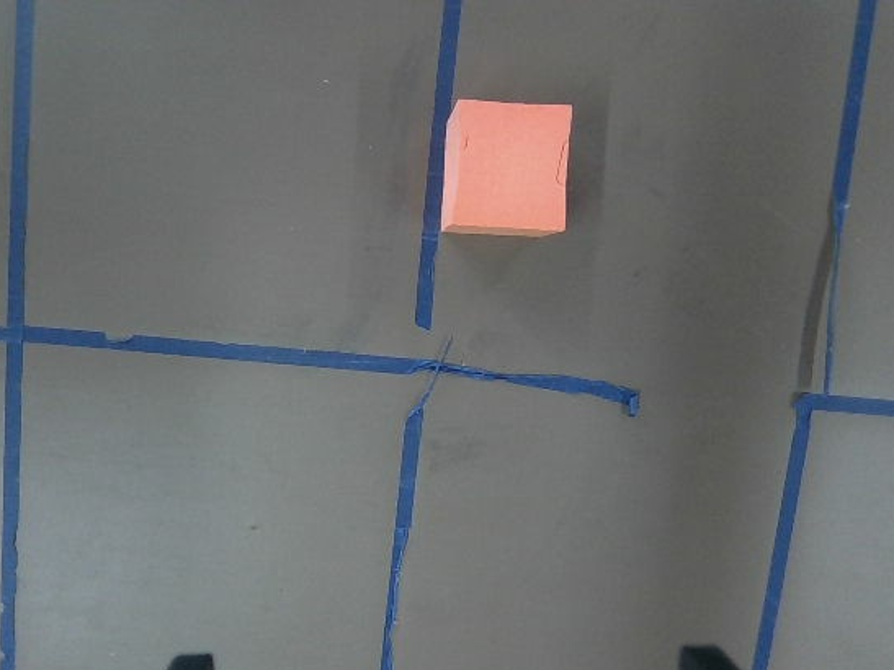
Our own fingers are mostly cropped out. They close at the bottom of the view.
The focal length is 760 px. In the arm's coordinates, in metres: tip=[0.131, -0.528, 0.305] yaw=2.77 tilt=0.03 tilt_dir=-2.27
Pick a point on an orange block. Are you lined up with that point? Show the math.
Orange block: at (504, 147)
Where the gripper would land: (405, 450)
Offset right in the image: about 0.052 m
Offset up in the image: about 0.164 m
Image right, in the arm's axes = (cos(yaw), sin(yaw)) = (cos(2.77), sin(2.77)) = (-0.932, 0.363)
Image up, in the arm's axes = (-sin(yaw), cos(yaw)) = (-0.363, -0.932)
Move = offset right * image right + offset up * image up = 0.052 * (-0.932, 0.363) + 0.164 * (-0.363, -0.932) = (-0.108, -0.134) m
Goal = tip + move = (0.131, -0.528) + (-0.108, -0.134) = (0.023, -0.662) m
Length of the move = sqrt((-0.108)^2 + (-0.134)^2) = 0.172 m
Lined up (within 0.02 m)? 0.172 >= 0.02, so no
